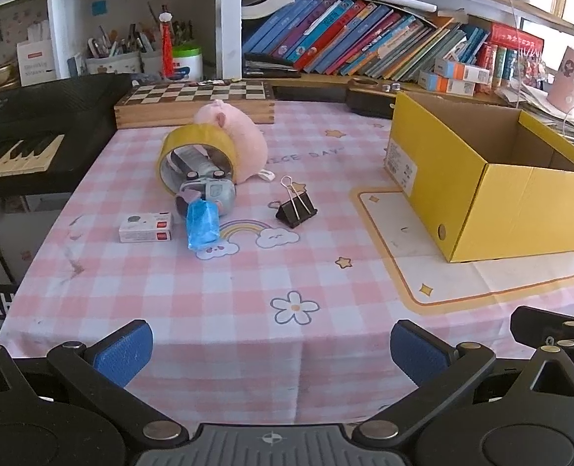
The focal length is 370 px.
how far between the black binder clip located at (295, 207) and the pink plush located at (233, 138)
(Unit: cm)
Roughly 11.4cm.
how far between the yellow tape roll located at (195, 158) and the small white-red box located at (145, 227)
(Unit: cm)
Roughly 10.5cm.
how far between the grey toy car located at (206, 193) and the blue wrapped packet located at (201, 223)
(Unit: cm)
Roughly 4.8cm.
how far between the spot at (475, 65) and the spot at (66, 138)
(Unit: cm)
Roughly 93.4cm.
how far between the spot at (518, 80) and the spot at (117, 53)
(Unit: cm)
Roughly 103.6cm.
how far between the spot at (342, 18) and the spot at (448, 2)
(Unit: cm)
Roughly 35.3cm.
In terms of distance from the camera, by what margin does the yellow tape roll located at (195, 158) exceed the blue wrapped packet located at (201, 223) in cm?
Roughly 7.2cm.
